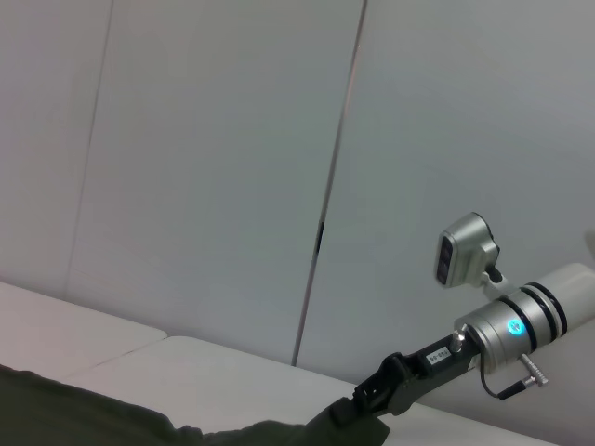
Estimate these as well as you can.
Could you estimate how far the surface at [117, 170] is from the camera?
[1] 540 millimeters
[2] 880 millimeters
2
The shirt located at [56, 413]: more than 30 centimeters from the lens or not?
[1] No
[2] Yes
2
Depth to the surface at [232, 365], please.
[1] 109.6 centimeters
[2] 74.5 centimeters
2
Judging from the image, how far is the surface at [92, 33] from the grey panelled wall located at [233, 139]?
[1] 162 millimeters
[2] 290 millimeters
2
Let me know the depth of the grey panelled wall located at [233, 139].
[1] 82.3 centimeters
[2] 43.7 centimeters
1
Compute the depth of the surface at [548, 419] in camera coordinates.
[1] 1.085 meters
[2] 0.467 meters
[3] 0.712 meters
3
